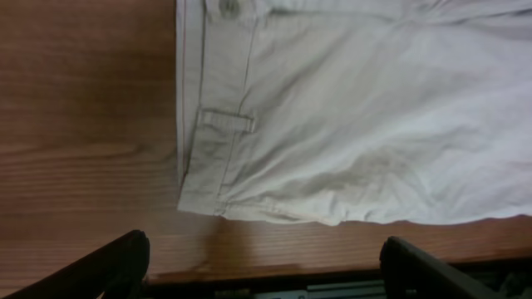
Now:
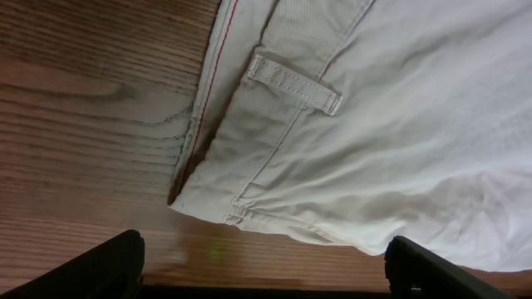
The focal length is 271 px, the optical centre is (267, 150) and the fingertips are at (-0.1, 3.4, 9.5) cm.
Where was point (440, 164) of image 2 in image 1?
[332, 146]
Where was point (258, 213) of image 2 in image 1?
[233, 204]
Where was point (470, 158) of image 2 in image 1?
[351, 137]
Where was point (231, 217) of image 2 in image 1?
[216, 209]
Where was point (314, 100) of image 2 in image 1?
[239, 126]
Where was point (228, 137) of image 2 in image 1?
[197, 157]
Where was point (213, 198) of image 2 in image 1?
[200, 197]
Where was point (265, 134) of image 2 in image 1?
[218, 151]
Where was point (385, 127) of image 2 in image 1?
[291, 131]
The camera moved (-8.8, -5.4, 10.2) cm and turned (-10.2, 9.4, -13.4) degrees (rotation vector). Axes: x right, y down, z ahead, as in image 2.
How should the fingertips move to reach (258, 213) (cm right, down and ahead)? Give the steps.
Same point in image 1: (233, 204)
Lens distortion: small
With the camera's turn undone = (233, 204) rotated by (10.2, -9.4, 13.4) degrees = (181, 142)
Disparity in x = 181 − 258 = -77 px
Pixels from centre = 181 − 267 = -86 px
Depth = (focal length × move right − pixels from centre × move ahead) / disparity = (271 × (-8.8) − (-86) × 10.2) / (-77) = (-2384.8 − (-877.2)) / (-77) = -1507.6 / (-77) = 19.6 cm
Right of the camera = (x − centre x) × depth / focal length = (258 − 267) × 19.6 / 271 = -0.7 cm
Down from the camera = (y − centre y) × depth / focal length = (213 − 150) × 19.6 / 271 = 4.6 cm
Offset = (right, down, depth) − fingertips = (-0.7, 4.6, 19.6) − (-0.1, 3.4, 9.5) = (-0.6, 1.2, 10.1) cm
Would closing now pinch that exact spot? no
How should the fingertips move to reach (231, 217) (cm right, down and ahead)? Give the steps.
Same point in image 1: (216, 209)
Lens distortion: small
With the camera's turn undone = (216, 209) rotated by (10.2, -9.4, 13.4) degrees = (163, 143)
Disparity in y = 143 − 217 = -74 px
Pixels from centre = 143 − 150 = -7 px
Depth = (focal length × move down − pixels from centre × move ahead) / disparity = (271 × (-5.4) − (-7) × 10.2) / (-74) = (-1463.4 − (-71.4)) / (-74) = -1392 / (-74) = 18.8 cm
Right of the camera = (x − centre x) × depth / focal length = (231 − 267) × 18.8 / 271 = -2.5 cm
Down from the camera = (y − centre y) × depth / focal length = (217 − 150) × 18.8 / 271 = 4.6 cm
Offset = (right, down, depth) − fingertips = (-2.5, 4.6, 18.8) − (-0.1, 3.4, 9.5) = (-2.4, 1.2, 9.3) cm
Would closing now pinch that exact spot? no
